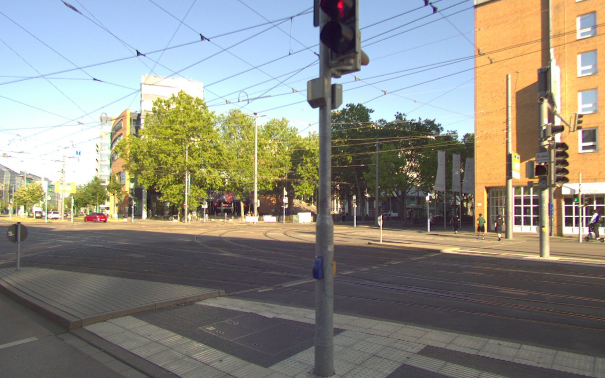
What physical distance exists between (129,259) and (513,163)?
2667 cm

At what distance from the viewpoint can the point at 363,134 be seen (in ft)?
207

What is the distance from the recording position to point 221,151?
59.7 m

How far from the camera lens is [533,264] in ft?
35.9

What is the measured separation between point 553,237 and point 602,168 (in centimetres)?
564

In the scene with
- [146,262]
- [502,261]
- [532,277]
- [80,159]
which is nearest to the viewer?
[532,277]

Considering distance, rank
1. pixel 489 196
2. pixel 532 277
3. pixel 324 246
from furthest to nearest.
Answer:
pixel 489 196 > pixel 324 246 > pixel 532 277

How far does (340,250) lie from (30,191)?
6388 cm

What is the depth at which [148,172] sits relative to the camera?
186ft

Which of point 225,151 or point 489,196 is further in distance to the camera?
point 225,151

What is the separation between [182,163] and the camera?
56550mm

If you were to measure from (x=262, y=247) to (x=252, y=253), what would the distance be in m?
2.28

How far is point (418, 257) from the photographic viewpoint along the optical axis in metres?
12.6

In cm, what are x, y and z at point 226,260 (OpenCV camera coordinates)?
(-229, 207, 1112)

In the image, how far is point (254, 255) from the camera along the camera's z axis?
12.6 meters

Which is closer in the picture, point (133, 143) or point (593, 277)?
point (593, 277)

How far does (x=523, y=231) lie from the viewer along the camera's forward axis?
103 feet

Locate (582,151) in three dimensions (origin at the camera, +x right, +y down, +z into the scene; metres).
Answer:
(20.43, -2.66, 29.33)

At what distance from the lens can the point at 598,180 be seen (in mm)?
28641

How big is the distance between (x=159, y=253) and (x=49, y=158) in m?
21.2

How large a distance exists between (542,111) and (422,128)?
31.5m

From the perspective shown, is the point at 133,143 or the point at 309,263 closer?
the point at 309,263

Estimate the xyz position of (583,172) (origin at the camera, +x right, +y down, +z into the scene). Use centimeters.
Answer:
(2036, -113, 2914)
